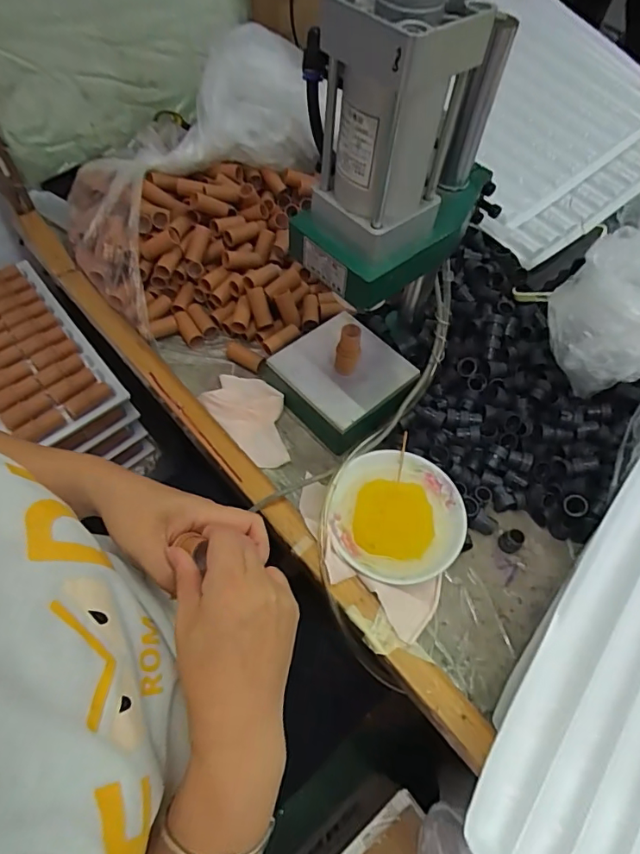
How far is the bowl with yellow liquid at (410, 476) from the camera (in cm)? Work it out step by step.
Edge pixels: (328, 517), (466, 517)
Physical size ≈ 13.8 cm
Size in pixels = 466 − 328 = 138 px
Focal length ≈ 490 px
Distance from the camera = focal length × physical size ÷ size in pixels = 490 × 13.8 ÷ 138 = 49.0 cm
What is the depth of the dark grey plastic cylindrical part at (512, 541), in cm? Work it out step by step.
Edge pixels: (497, 541), (524, 541)
Physical size ≈ 2.7 cm
Size in pixels = 524 − 497 = 27 px
Distance from the camera = focal length × physical size ÷ size in pixels = 490 × 2.7 ÷ 27 = 49.0 cm
